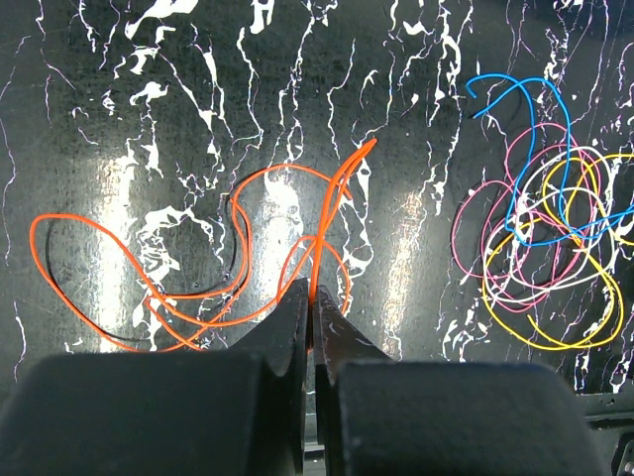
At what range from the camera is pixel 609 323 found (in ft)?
1.322

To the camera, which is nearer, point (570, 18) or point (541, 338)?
point (570, 18)

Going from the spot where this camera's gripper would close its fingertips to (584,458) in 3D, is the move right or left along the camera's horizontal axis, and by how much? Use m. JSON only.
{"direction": "right", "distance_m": 0.023}

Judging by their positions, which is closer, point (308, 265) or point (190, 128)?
point (190, 128)

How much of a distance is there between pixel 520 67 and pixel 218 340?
316mm

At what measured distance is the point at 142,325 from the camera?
10.25 inches

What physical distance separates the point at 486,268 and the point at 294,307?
27.5 centimetres

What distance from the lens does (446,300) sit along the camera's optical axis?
0.332 m

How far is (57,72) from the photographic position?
21.7cm

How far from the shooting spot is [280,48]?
250 millimetres

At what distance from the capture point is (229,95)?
247 millimetres

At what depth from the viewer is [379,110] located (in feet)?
0.915

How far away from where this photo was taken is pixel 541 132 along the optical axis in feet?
1.068

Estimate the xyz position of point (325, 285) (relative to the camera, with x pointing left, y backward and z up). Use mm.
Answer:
(-5, -295, -33)

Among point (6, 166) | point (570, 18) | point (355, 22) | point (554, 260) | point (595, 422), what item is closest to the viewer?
point (6, 166)

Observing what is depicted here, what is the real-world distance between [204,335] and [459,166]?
23.4 centimetres

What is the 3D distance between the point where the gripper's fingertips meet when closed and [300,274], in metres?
0.139

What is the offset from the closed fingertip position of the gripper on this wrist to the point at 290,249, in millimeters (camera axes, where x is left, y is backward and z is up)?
(18, -131, 14)

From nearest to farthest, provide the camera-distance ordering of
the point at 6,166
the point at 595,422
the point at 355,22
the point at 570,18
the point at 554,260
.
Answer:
the point at 6,166 < the point at 355,22 < the point at 570,18 < the point at 554,260 < the point at 595,422

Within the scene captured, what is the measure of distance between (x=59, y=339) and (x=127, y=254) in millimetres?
70

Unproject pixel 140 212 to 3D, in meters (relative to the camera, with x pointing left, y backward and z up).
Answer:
(0.114, -0.245, 0.018)

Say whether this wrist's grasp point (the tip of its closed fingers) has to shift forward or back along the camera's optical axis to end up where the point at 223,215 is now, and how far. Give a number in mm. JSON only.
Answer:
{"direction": "forward", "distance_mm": 112}

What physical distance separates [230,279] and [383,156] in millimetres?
143

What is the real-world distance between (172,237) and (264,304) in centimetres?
8.1

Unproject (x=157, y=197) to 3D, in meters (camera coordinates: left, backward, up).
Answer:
(0.103, -0.247, 0.028)

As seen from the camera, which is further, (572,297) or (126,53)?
(572,297)

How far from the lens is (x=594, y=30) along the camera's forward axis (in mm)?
320
